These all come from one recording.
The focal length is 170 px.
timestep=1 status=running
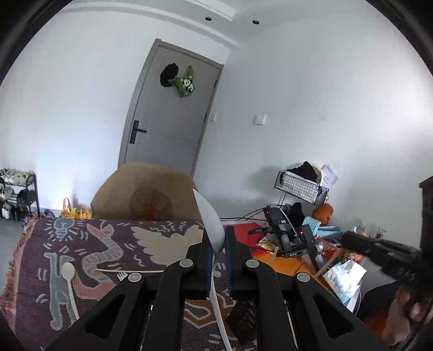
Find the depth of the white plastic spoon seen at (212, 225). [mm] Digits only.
108
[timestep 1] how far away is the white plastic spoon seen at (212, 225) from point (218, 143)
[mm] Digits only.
1525
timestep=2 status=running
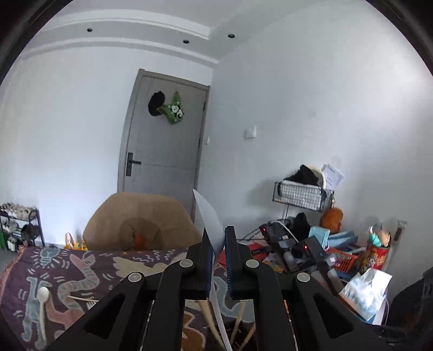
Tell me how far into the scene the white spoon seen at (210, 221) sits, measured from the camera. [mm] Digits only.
108
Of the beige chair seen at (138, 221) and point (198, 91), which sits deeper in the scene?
point (198, 91)
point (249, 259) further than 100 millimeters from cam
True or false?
false
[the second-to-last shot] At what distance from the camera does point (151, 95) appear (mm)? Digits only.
1357
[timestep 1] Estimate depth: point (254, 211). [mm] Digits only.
1127
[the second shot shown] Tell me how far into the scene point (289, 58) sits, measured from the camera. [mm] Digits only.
768
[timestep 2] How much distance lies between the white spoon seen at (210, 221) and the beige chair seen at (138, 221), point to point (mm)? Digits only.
671
